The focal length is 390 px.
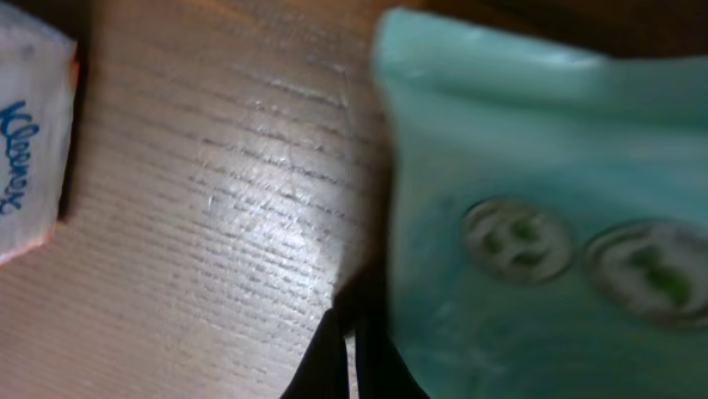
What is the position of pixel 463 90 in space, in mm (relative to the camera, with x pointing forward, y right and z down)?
(70, 20, -20)

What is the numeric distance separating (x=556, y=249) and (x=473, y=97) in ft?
0.114

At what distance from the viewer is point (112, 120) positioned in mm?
84

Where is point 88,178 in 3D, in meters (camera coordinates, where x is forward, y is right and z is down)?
(0.092, -0.065, -0.005)

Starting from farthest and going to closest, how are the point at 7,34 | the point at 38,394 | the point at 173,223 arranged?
the point at 38,394, the point at 173,223, the point at 7,34

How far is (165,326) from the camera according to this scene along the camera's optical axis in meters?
0.108

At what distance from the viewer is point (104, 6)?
7.5 cm

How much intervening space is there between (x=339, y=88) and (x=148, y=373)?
10.6cm

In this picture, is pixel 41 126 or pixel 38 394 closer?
pixel 41 126

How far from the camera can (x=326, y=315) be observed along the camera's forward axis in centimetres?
8.7

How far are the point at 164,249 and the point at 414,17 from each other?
3.13 inches

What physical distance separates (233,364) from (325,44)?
3.54 inches

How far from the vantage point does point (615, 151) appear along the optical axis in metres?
0.068

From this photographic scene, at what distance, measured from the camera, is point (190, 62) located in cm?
7.7

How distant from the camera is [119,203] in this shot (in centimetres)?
9.3

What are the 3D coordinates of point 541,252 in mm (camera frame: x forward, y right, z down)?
(79, 38, 11)

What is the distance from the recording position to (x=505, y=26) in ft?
0.219

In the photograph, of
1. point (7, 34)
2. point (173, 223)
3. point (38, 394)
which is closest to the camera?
point (7, 34)

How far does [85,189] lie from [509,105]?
0.098 meters

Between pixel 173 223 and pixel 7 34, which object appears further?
pixel 173 223

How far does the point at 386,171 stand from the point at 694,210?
2.17 inches

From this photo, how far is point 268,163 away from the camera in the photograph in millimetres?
83
